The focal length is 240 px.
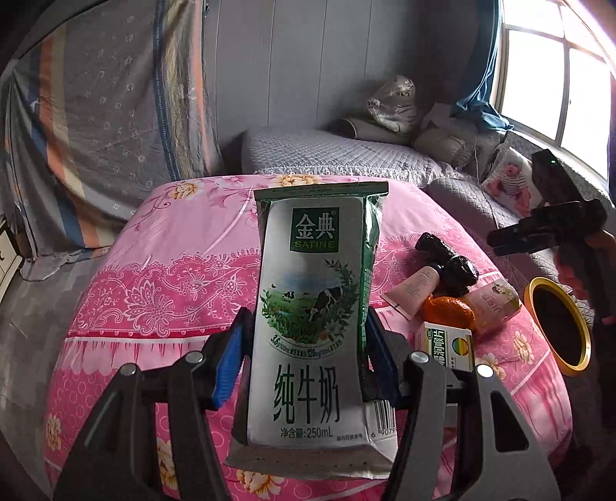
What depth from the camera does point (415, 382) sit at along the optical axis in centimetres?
6.5

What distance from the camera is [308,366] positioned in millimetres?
89

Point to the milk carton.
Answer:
(313, 308)

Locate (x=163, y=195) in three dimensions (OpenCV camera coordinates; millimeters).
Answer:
(-328, -123, 454)

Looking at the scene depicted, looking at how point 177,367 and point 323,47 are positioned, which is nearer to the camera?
point 177,367

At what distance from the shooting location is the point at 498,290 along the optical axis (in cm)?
25.2

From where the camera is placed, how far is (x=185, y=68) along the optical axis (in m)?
0.820

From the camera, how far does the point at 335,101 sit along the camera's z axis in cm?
166.9

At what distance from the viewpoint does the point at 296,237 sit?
12.0 centimetres

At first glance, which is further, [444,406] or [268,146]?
[268,146]

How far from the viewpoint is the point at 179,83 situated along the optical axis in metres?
0.861

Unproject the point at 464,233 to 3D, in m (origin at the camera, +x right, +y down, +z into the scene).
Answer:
(0.329, -0.036, 0.420)

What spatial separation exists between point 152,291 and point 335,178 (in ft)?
1.532

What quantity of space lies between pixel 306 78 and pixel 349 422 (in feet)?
6.528

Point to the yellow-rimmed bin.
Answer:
(559,326)

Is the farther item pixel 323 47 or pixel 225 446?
pixel 323 47

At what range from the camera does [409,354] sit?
7.6 centimetres

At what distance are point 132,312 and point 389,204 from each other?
49.4 cm

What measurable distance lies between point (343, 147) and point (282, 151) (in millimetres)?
416
